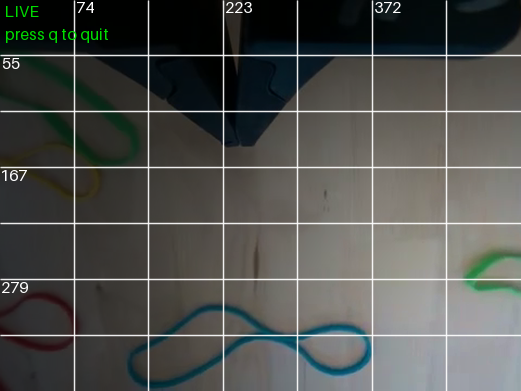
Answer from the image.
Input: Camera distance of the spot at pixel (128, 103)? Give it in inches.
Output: Around 6.6 inches.
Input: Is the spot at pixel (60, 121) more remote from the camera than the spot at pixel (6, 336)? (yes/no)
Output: No
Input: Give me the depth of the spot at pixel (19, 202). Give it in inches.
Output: 7.3 inches from the camera.
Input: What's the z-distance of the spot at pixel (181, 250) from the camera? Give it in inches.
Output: Around 7.4 inches.
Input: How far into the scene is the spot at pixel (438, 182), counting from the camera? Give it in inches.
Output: Depth: 6.6 inches.
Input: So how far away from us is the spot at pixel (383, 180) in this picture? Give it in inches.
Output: Its depth is about 6.7 inches.
